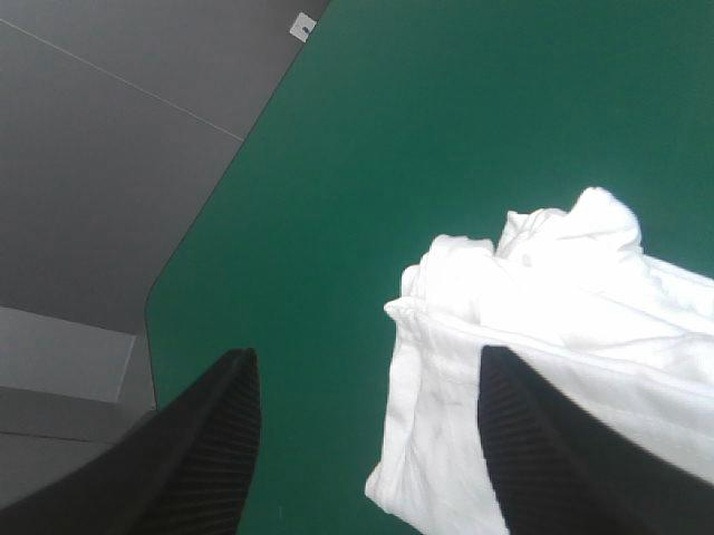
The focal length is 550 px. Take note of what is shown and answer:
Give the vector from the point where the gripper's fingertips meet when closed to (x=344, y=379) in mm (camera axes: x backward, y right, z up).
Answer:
(-229, -9, -56)

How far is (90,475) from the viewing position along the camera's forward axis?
74 mm

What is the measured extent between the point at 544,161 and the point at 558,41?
0.076 meters

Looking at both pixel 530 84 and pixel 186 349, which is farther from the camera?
pixel 186 349

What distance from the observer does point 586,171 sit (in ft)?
0.898

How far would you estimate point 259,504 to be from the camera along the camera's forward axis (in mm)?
370

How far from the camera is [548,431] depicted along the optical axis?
0.083m

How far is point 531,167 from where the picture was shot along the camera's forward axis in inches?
11.78

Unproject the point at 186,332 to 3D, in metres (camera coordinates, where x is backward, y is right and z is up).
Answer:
(-0.541, -0.165, -0.089)

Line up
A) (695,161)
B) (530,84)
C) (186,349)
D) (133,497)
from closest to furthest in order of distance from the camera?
(133,497), (695,161), (530,84), (186,349)

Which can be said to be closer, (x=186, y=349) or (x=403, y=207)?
(x=403, y=207)

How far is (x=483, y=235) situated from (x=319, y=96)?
10.02 inches

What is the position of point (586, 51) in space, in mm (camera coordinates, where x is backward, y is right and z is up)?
(-299, 124, 102)

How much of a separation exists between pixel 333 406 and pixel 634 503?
0.300 metres

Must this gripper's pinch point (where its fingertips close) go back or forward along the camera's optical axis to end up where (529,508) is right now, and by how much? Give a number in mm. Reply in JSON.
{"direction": "back", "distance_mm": 31}

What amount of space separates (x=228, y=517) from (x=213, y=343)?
410 millimetres

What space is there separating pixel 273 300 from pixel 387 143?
0.155m

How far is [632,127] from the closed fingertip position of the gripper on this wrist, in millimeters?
210

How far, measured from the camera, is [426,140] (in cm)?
37.1

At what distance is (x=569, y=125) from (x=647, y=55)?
47 millimetres

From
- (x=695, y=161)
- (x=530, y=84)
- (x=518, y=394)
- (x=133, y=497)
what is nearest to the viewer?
(x=133, y=497)

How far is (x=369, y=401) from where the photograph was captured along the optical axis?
329 mm

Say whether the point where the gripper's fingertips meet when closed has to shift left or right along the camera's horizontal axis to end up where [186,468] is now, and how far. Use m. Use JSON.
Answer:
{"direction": "left", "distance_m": 0.025}

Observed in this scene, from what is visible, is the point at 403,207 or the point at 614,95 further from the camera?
the point at 403,207

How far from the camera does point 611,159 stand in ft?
0.872

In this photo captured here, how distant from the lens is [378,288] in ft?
1.167

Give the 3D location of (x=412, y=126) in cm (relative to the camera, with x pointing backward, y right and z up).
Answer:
(-38.8, 4.0, 8.1)
